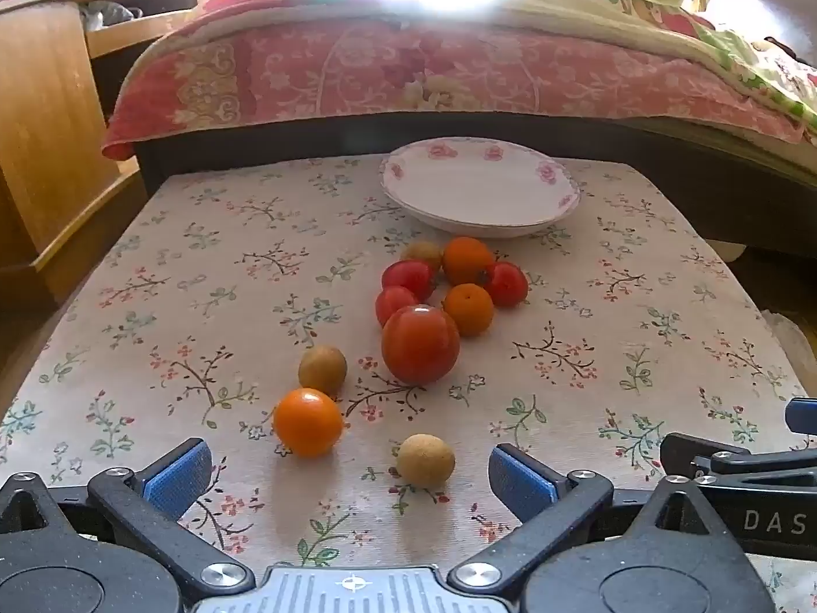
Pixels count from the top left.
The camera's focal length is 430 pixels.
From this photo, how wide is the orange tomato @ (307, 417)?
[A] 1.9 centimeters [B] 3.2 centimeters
[B]
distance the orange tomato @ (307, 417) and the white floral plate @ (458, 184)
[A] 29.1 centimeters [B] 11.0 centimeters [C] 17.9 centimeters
[A]
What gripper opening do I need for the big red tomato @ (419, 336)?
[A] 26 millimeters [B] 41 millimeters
[B]
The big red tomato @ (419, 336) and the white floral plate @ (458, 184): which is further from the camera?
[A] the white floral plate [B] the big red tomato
[A]
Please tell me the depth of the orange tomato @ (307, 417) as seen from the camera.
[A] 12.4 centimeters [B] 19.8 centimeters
[B]
